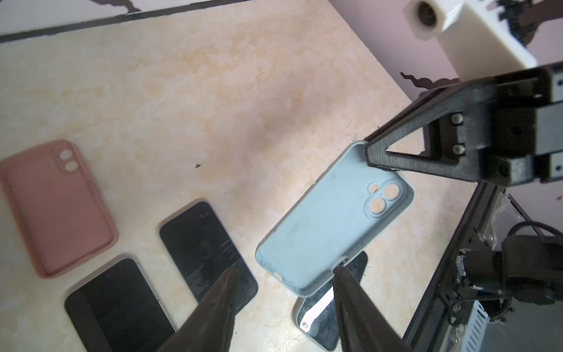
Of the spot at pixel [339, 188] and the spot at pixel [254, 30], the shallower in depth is the spot at pixel [339, 188].
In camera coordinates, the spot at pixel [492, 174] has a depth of 136 millimetres.
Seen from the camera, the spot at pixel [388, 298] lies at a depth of 339 millimetres.
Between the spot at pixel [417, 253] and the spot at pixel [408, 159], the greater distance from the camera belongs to the spot at pixel [417, 253].
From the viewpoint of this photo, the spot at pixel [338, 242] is 196 millimetres away.
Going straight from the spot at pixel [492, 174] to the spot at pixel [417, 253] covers 321 millimetres.
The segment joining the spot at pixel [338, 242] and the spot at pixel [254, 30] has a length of 465 millimetres.
